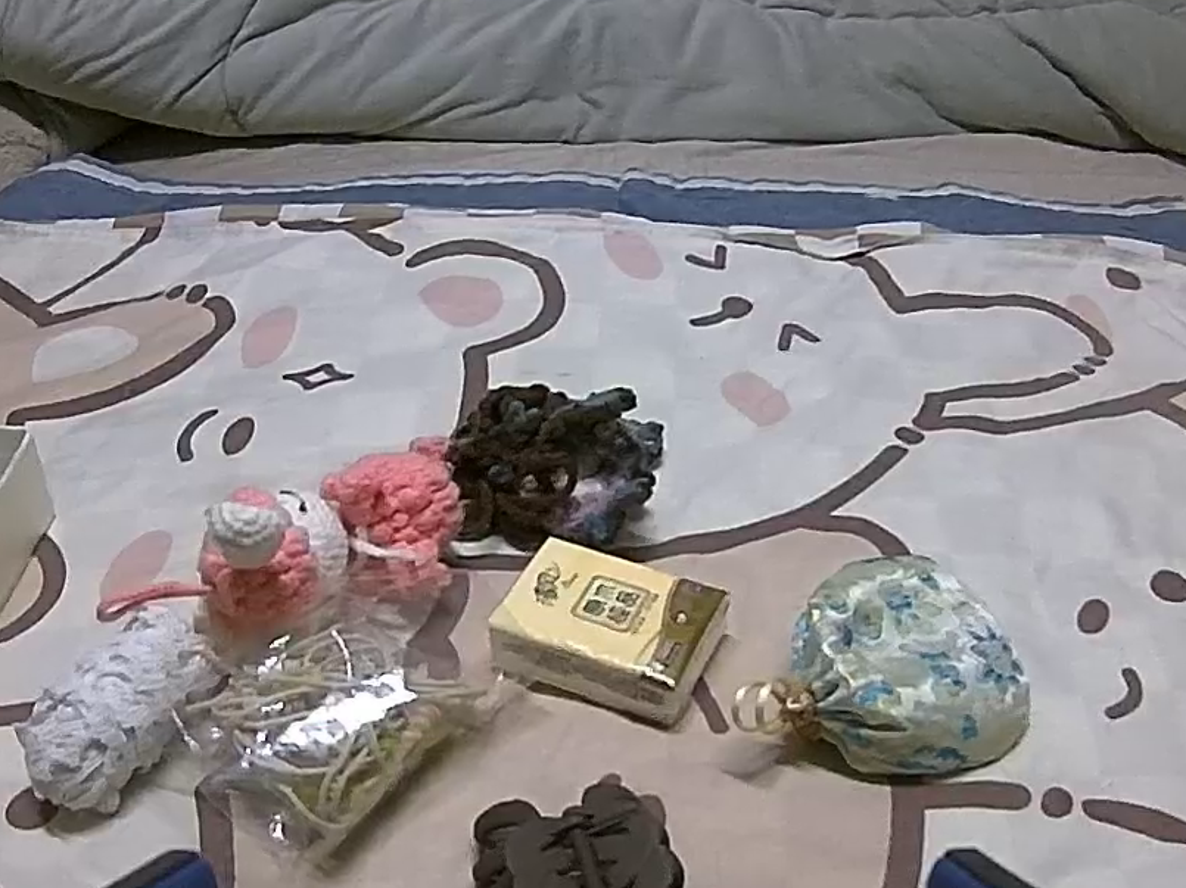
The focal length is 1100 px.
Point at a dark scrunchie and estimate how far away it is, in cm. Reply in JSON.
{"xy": [551, 458], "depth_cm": 43.7}
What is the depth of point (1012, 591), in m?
0.425
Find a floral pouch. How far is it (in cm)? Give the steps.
Pixel: (912, 694)
Endpoints: (798, 615), (994, 759)
Size in pixels = sqrt((994 - 798)^2 + (759 - 615)^2) = 243 px
True size ≈ 8.5 cm
Distance = focal length * true size / size in pixels = 1100 * 8.5 / 243 = 38.5 cm
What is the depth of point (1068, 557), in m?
0.437
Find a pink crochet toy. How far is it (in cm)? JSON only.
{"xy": [323, 547], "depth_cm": 38.5}
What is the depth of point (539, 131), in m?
0.764
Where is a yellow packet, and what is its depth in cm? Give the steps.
Pixel: (610, 650)
Endpoints: (503, 599), (708, 663)
Size in pixels = sqrt((708 - 503)^2 + (663 - 599)^2) = 215 px
True size ≈ 7.7 cm
Distance = focal length * true size / size in pixels = 1100 * 7.7 / 215 = 39.4 cm
